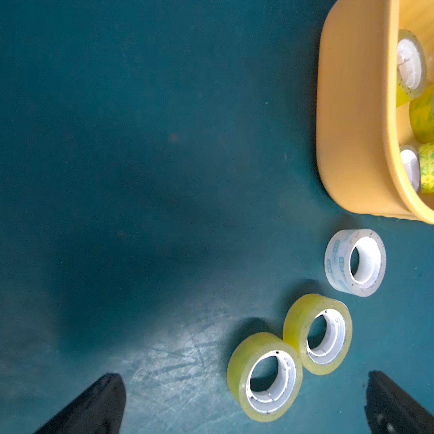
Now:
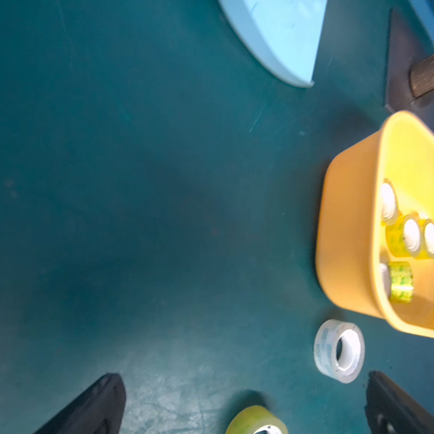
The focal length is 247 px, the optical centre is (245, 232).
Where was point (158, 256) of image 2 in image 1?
[100, 180]
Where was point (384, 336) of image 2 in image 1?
[411, 239]
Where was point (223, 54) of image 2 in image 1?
out of view
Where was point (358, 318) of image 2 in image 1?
[376, 223]
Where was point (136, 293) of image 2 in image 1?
[82, 229]
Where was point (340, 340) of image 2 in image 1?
[355, 251]
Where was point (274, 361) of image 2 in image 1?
[276, 284]
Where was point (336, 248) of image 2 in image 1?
[338, 134]
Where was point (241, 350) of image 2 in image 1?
[234, 276]
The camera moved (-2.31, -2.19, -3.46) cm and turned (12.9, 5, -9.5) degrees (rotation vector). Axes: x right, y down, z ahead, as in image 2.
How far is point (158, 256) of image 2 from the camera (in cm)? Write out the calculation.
Same point in image 1: (100, 180)
Lens distortion: small
With the camera's turn undone = (100, 180) rotated by (-12.9, -5, 9.5) degrees = (81, 209)
Shift in x = 81 - 158 = -77 px
Pixels from centre = 81 - 245 = -164 px
Depth = (focal length * move right - pixels from centre * move ahead) / shift = (247 * (-2.31) - (-164) * (-3.46)) / (-77) = (-570.57 - 567.44) / (-77) = -1138.01 / (-77) = 14.8 cm
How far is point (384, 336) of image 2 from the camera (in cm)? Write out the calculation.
Same point in image 1: (411, 239)
Lens distortion: small, but non-square pixels can throw off triangulation
Estimated depth ~ 26.4 cm
